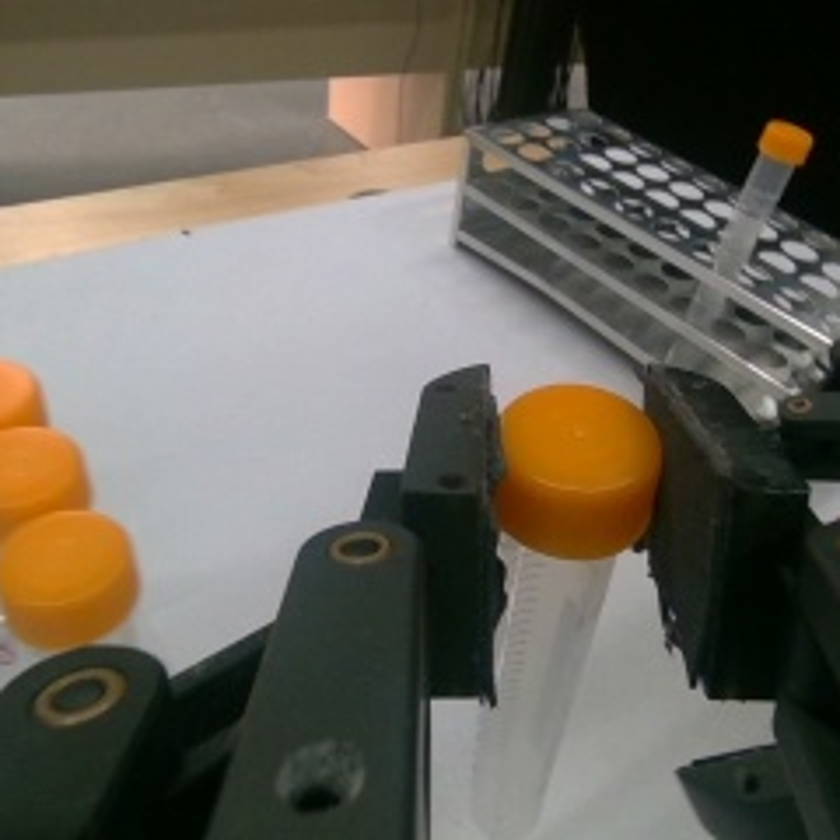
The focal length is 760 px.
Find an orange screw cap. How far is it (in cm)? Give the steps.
Location: (575, 495)
Edges: (509, 472), (659, 472)
Span in the image = 659 − 509 = 150 px
True span ≈ 1.9 cm
Distance = focal length × true span ÷ span in the image = 760 × 1.9 ÷ 150 = 9.6 cm
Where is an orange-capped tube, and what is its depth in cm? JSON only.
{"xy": [22, 470], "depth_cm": 13.4}
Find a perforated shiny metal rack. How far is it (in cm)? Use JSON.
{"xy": [617, 218], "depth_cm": 37.1}
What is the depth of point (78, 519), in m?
0.128
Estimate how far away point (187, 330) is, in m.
0.363
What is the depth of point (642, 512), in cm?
9.8
